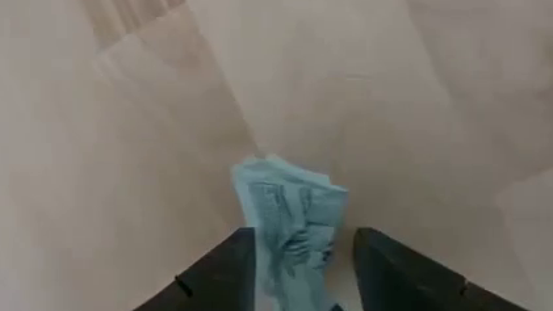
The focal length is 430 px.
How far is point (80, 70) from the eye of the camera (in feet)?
0.38

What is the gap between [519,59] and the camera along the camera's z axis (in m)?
0.10

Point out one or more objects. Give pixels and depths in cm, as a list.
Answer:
- packet [290, 248]: 10.8 cm

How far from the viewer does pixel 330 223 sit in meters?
0.11

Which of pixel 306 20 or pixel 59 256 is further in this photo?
pixel 59 256

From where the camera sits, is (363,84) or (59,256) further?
(59,256)

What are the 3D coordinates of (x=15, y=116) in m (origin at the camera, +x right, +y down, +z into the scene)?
(-0.076, -0.011, 0.121)

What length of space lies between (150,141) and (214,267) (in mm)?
49

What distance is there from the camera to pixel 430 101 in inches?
4.00

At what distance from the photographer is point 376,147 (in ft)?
0.35

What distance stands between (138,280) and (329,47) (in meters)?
0.08

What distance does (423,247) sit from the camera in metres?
0.11

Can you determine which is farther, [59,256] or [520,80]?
[59,256]

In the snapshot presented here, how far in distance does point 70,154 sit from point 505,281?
4.70 inches

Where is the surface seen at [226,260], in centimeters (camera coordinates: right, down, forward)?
(-1.0, 2.1, 8.3)

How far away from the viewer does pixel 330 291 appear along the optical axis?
0.11 m

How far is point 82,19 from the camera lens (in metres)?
0.11
